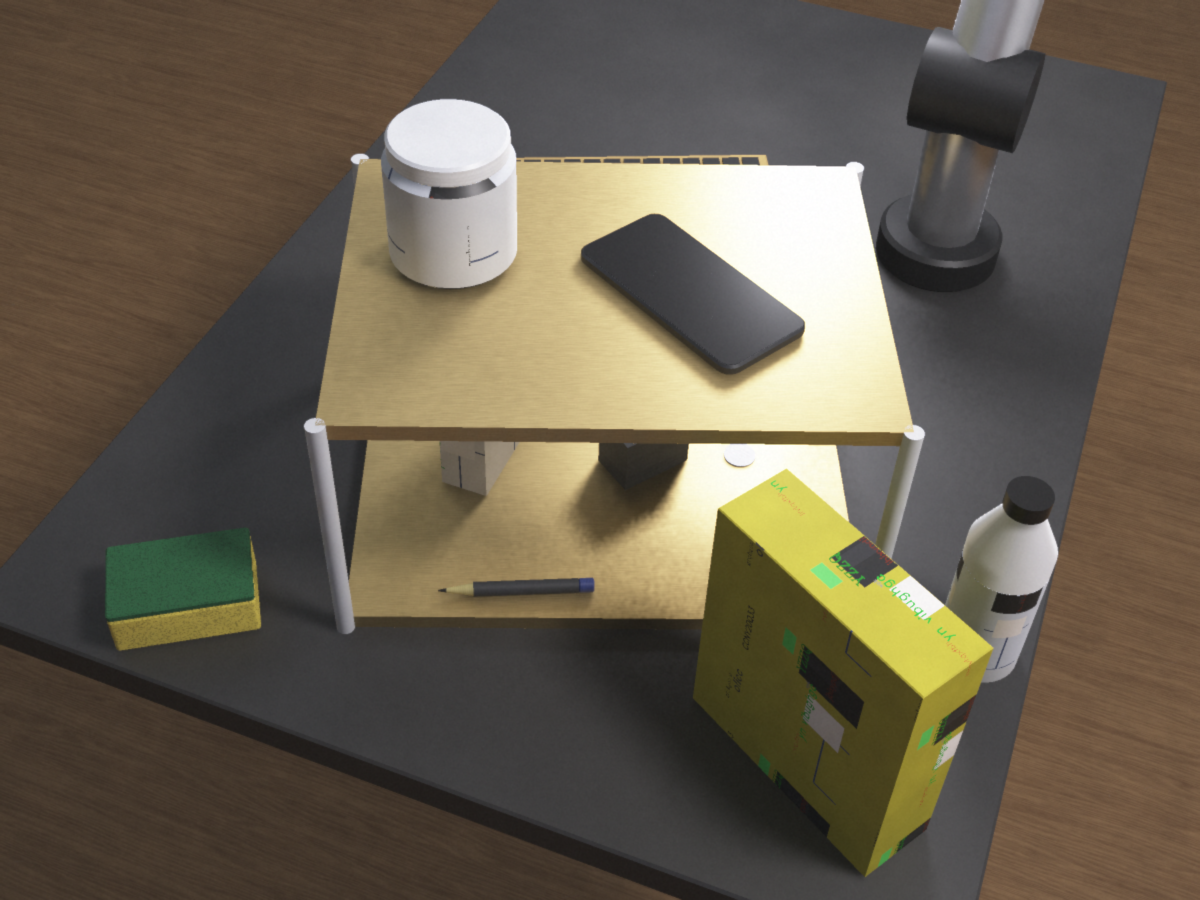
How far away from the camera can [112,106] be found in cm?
281.8

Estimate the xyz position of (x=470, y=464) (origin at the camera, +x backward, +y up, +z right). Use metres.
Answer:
(-1.101, -0.011, -0.096)

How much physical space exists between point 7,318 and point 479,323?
1677mm

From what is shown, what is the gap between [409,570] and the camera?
1.07 meters

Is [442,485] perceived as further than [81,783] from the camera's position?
No

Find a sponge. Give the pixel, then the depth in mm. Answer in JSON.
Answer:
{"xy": [181, 588], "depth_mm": 1018}

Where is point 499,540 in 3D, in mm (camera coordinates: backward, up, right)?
(-1091, -66, -74)

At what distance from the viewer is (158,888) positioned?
1.72 meters

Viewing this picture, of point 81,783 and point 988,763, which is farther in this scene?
point 81,783

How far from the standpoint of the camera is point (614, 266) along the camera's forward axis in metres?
1.00

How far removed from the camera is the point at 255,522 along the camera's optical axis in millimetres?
1112

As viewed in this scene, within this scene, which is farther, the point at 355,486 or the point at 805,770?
the point at 355,486

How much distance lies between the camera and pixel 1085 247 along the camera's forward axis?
1.37 m

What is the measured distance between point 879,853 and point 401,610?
0.36 m

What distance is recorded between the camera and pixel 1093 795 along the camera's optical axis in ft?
6.05

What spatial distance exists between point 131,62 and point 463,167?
2247 millimetres

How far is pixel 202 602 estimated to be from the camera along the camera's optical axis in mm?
1010

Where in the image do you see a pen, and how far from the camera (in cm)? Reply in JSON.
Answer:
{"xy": [524, 587], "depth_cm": 104.9}

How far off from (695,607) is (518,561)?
0.436ft
